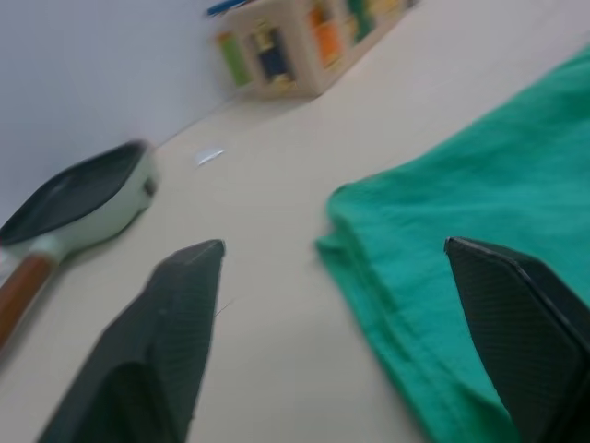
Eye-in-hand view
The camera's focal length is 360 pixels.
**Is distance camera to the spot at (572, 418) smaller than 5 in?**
yes

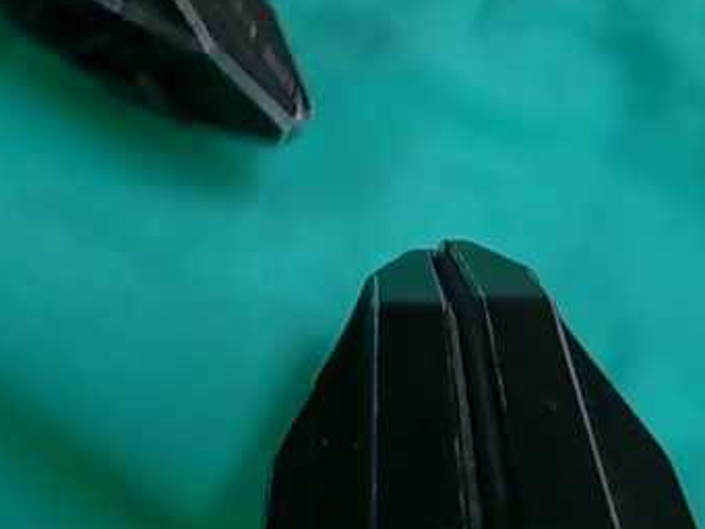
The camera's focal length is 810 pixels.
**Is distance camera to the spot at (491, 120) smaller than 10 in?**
yes

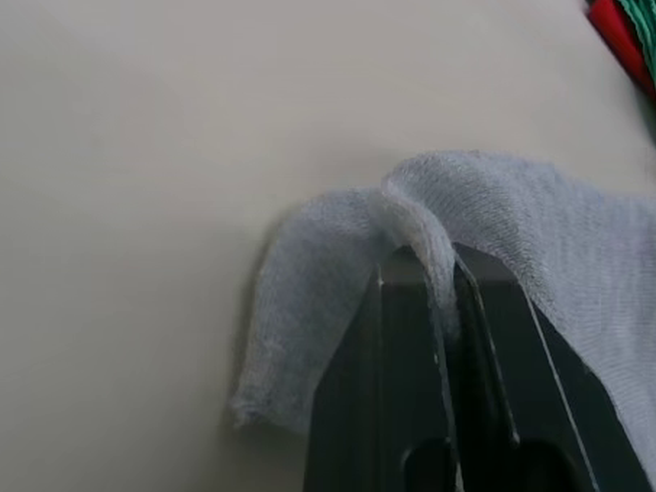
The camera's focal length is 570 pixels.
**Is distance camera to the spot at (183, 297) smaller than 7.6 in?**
yes

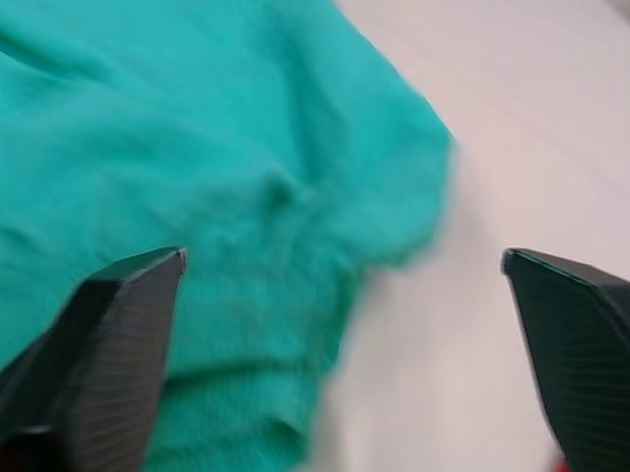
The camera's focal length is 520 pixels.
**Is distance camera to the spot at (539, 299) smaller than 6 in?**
yes

